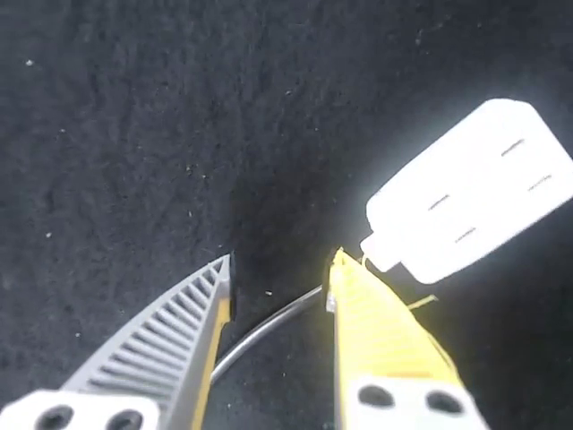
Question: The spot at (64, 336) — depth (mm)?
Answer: Close to 136 mm.

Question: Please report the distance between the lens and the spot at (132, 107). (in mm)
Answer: Roughly 122 mm.

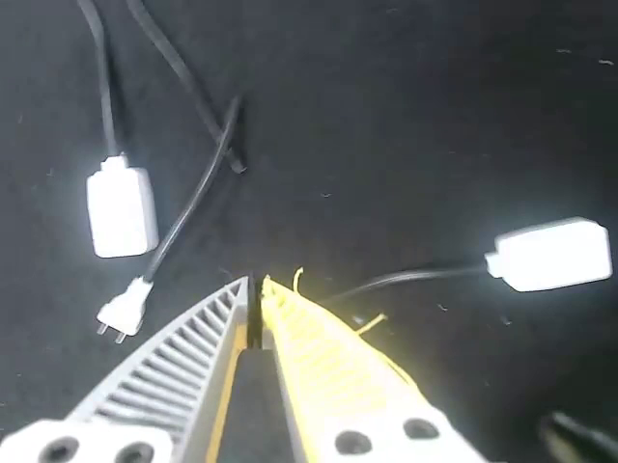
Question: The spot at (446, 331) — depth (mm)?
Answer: Close to 262 mm.

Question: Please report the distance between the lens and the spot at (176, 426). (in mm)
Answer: Roughly 76 mm.

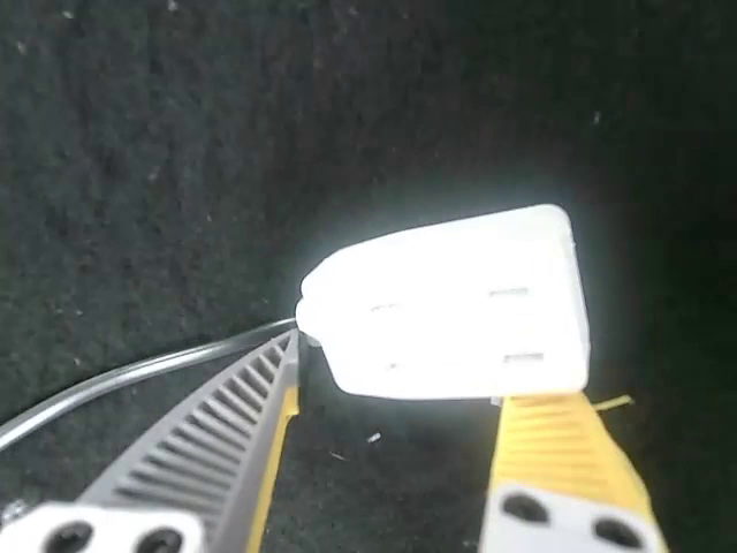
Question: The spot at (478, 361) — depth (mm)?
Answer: Close to 92 mm.

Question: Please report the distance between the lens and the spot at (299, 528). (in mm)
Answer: Roughly 137 mm.

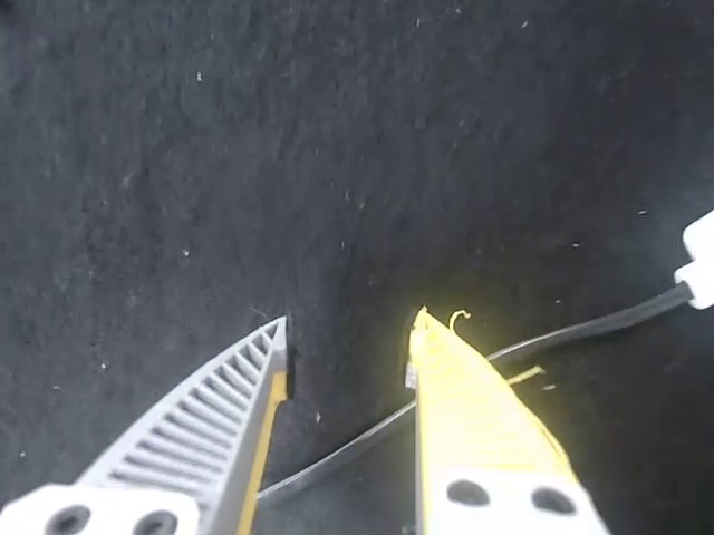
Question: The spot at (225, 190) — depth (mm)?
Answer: Close to 147 mm.

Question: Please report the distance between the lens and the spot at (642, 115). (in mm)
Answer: Roughly 140 mm.

